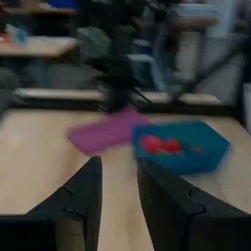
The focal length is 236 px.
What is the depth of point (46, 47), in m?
2.15
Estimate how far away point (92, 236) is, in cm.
7.4
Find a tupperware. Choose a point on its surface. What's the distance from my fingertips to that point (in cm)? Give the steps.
Where the fingertips would meet: pixel (119, 169), depth ≈ 11.0 cm
Tupperware: pixel (183, 146), depth ≈ 55.2 cm
Forward = object depth - fingertip depth = 55.2 - 11.0 = 44.2 cm
Right of the fingertips ≈ 19.0 cm
Down from the fingertips ≈ 2.4 cm
Distance = sqrt(forward^2 + right^2 + down^2) = sqrt(44.2^2 + 19.0^2 + 2.4^2) = 48.2 cm
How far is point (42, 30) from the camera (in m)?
4.31
